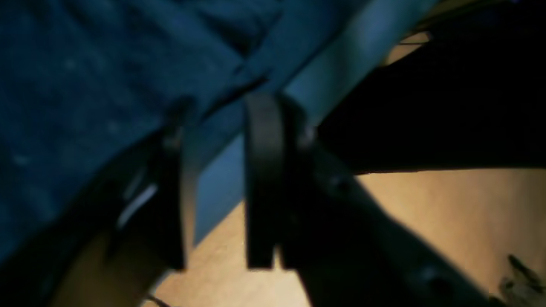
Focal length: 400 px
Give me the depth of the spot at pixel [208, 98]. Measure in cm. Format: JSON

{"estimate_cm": 18.7}

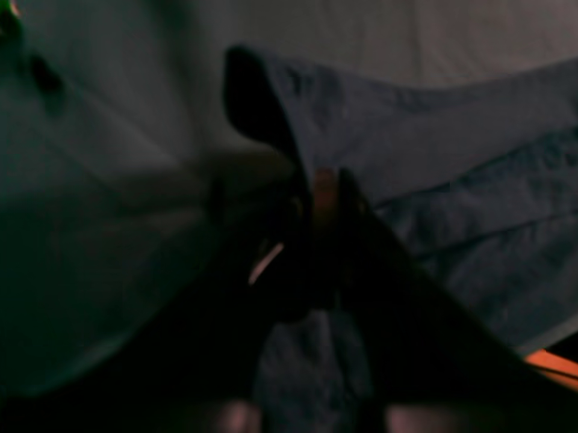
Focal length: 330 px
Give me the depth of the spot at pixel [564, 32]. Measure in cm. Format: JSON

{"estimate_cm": 24.7}

